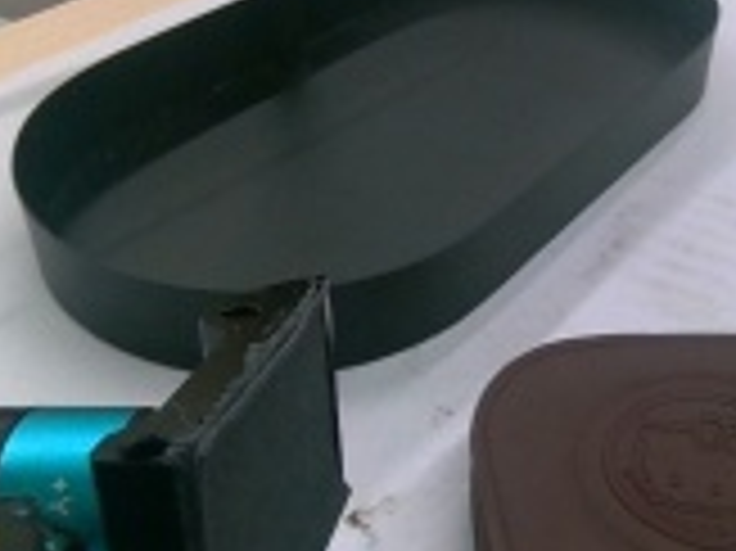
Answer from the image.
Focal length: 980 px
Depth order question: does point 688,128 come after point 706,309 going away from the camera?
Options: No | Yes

Yes

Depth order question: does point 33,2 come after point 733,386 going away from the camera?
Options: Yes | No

Yes

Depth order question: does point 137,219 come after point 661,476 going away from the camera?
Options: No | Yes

Yes

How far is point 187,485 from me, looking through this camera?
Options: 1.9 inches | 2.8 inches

2.8 inches

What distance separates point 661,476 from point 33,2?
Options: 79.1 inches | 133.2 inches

79.1 inches

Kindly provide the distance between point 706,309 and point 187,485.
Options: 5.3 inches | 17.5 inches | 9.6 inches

9.6 inches

